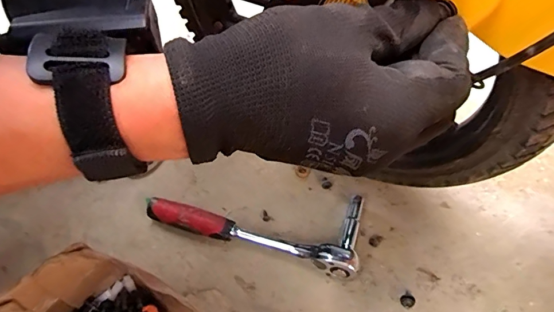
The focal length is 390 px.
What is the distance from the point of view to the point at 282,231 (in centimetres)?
46.9

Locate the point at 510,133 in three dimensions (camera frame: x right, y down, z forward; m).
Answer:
(0.176, -0.017, 0.292)

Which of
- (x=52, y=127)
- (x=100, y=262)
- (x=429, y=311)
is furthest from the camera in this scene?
(x=429, y=311)

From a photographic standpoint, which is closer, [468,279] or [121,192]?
[468,279]

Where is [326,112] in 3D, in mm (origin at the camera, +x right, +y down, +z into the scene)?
(20, -17, 155)

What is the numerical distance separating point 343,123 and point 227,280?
1.071 feet

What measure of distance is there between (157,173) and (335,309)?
0.900 ft

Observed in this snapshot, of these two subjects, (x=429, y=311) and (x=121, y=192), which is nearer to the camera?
(x=429, y=311)

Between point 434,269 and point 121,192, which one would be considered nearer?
point 434,269

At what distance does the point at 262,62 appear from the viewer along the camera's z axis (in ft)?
0.511

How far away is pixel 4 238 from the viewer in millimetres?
457

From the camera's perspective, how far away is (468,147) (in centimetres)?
33.4

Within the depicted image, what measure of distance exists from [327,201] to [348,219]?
42 mm

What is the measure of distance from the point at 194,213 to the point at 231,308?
11.2 cm

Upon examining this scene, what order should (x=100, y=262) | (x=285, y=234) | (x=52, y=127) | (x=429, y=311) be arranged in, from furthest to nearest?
(x=285, y=234), (x=429, y=311), (x=100, y=262), (x=52, y=127)

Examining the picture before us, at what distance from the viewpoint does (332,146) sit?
0.540 ft

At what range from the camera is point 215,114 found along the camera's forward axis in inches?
6.17

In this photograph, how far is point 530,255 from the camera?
448mm

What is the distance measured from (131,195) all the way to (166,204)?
0.065m

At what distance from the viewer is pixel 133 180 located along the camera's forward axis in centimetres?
49.4

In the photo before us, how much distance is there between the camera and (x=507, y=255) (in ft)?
1.476

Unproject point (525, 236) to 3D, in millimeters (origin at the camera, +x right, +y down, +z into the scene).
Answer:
(294, 95, 461)

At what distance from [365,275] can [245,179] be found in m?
0.186
